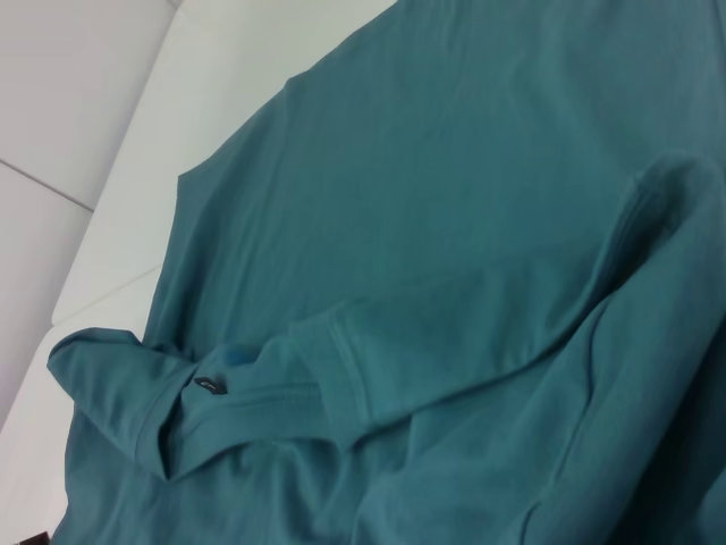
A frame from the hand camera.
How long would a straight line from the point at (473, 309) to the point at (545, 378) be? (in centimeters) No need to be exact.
6 cm
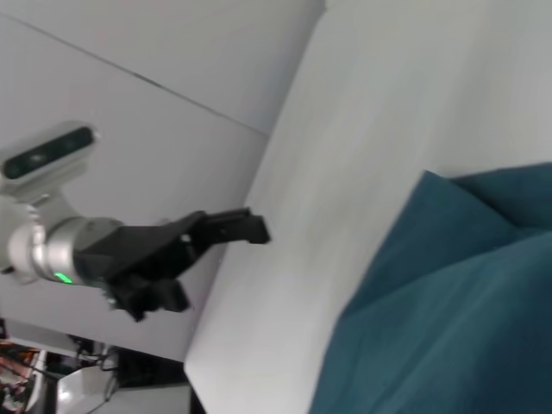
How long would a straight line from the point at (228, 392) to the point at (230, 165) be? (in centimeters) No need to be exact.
40 cm
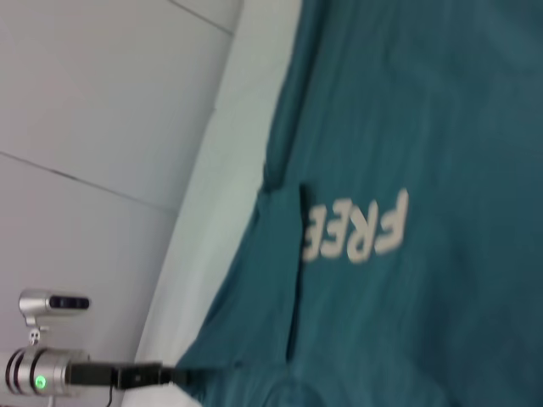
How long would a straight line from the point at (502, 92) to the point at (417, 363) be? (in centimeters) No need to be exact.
19 cm
